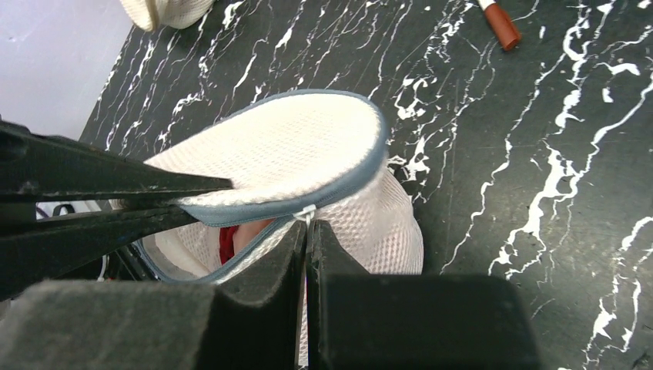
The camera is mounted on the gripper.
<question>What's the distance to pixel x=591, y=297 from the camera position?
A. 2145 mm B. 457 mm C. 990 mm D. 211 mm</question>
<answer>D</answer>
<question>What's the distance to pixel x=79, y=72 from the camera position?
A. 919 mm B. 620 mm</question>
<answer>B</answer>
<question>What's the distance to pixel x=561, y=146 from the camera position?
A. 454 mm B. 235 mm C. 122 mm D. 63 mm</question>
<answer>B</answer>
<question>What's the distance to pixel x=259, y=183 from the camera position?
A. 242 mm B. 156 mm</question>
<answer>B</answer>
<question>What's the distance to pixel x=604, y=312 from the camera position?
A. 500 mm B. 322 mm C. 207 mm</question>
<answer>C</answer>
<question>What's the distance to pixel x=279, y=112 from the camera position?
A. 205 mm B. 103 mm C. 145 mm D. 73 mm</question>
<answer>A</answer>
